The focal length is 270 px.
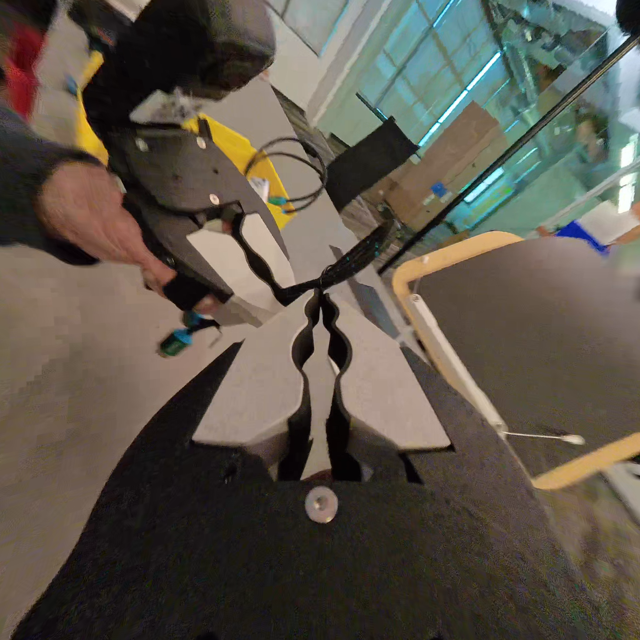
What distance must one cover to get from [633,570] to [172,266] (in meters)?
4.13

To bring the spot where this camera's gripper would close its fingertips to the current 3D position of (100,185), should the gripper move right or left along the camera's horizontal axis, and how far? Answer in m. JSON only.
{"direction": "left", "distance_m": 0.135}

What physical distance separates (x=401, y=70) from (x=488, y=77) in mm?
1756

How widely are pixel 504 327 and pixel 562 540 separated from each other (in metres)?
2.64

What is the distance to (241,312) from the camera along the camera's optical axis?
0.554 ft

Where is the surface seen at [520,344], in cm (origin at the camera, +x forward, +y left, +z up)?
(36.7, -27.4, -3.4)

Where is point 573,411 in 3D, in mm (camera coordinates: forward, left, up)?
(326, -308, -112)

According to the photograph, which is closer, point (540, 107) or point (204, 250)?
point (204, 250)

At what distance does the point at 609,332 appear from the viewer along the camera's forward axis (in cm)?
36.7

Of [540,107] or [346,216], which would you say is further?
[540,107]

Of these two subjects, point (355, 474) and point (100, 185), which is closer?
point (100, 185)

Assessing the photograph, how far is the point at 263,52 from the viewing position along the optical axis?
117 mm

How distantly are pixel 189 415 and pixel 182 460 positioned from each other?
12 millimetres

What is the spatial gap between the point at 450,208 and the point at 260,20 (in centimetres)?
195.7

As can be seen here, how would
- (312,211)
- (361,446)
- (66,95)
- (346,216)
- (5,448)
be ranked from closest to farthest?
(361,446), (5,448), (66,95), (312,211), (346,216)

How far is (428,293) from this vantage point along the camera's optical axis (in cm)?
41.2

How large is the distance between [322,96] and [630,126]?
396.5 cm

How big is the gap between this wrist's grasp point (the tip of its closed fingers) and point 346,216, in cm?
325.2

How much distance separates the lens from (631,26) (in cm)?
124.3

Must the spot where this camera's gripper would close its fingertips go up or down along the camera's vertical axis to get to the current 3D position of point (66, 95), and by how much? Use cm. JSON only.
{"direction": "up", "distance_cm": 36.3}

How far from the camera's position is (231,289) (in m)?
0.16

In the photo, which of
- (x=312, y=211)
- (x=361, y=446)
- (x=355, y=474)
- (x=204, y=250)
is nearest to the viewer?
(x=361, y=446)

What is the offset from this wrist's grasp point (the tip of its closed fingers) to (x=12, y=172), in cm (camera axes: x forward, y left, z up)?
(0.4, 18.0, 7.1)

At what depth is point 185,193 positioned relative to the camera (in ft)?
0.51

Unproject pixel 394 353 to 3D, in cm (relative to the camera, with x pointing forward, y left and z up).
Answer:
(9.1, -2.5, -1.1)

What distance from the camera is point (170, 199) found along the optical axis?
14.7cm

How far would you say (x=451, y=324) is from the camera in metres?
0.39
